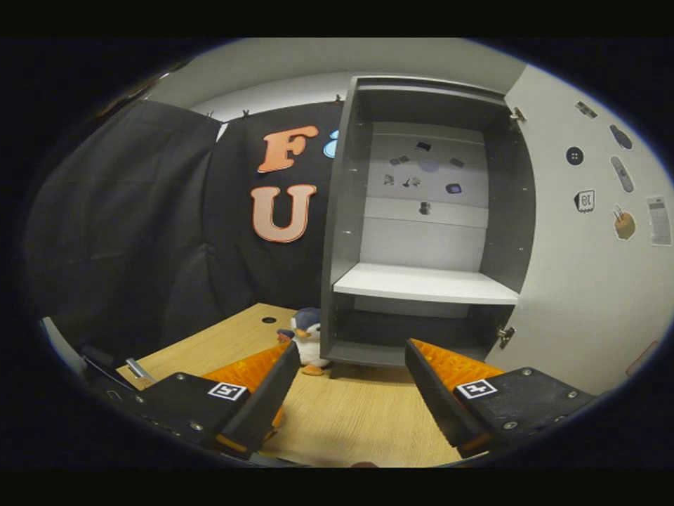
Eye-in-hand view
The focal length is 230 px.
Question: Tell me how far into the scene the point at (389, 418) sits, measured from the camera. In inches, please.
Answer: It's roughly 12.3 inches from the lens.

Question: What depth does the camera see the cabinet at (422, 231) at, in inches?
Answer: 24.9 inches, roughly.

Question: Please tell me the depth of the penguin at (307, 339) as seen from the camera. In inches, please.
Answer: 19.2 inches or so.

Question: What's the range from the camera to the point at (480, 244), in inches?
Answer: Estimated at 23.0 inches.

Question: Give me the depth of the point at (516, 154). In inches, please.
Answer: That's 13.5 inches.

